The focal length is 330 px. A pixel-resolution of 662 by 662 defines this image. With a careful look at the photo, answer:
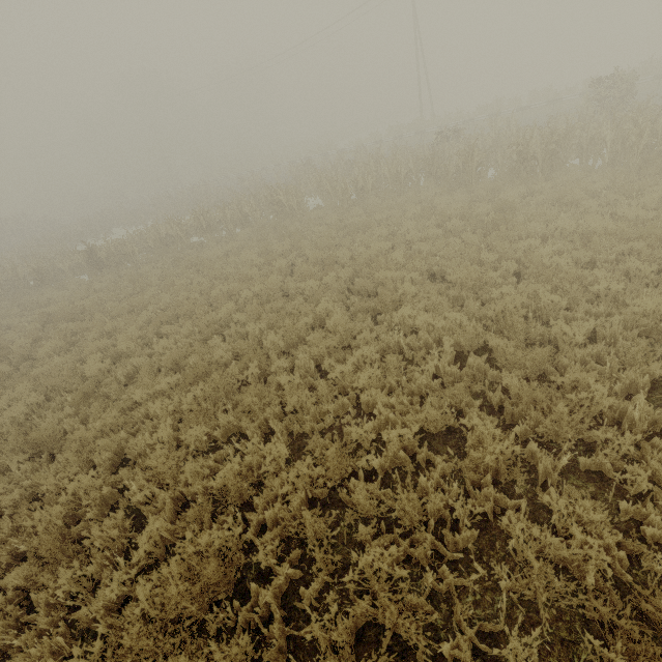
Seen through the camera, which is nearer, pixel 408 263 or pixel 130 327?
pixel 408 263

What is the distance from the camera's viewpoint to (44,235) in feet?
102

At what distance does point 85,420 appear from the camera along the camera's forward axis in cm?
732

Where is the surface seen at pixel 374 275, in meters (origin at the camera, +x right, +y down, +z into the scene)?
(1.25, -1.62, 9.55)

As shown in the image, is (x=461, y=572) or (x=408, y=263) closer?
(x=461, y=572)

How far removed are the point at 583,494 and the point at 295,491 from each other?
3560 mm

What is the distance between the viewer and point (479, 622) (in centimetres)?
324

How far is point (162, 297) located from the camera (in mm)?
11951

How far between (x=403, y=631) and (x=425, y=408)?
2730 millimetres

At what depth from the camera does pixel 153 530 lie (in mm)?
4408

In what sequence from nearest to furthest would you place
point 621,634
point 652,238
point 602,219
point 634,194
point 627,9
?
point 621,634 → point 652,238 → point 602,219 → point 634,194 → point 627,9

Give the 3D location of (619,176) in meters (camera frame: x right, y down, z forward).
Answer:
(9.21, -4.94, 10.58)

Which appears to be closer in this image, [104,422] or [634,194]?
[104,422]

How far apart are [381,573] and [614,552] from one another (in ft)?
7.27

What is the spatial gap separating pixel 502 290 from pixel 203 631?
24.3ft

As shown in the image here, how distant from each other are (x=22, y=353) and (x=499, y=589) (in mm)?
14125

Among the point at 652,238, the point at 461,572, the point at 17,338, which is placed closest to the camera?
the point at 461,572

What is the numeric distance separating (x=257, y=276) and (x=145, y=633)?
942cm

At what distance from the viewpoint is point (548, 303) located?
6.36 metres

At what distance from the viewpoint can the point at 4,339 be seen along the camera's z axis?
13207 mm

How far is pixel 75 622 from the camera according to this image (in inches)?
163

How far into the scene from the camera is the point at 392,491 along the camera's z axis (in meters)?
4.51
